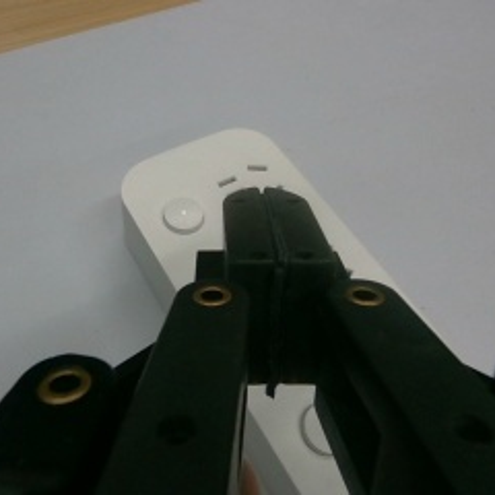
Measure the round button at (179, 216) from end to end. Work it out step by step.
Physical span ~ 1.5 cm
Edge pixels: (161, 216), (203, 216)
Span in the image = 203 - 161 = 42 px
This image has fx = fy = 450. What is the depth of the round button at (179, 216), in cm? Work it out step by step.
Distance from the camera = focal length * physical span / span in the image = 450 * 1.5 / 42 = 16.1 cm
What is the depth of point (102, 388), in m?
0.061
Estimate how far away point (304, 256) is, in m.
0.084
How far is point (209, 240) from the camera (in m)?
0.160
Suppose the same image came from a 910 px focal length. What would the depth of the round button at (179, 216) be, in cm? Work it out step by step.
Distance from the camera = focal length * physical span / span in the image = 910 * 1.5 / 42 = 32.5 cm
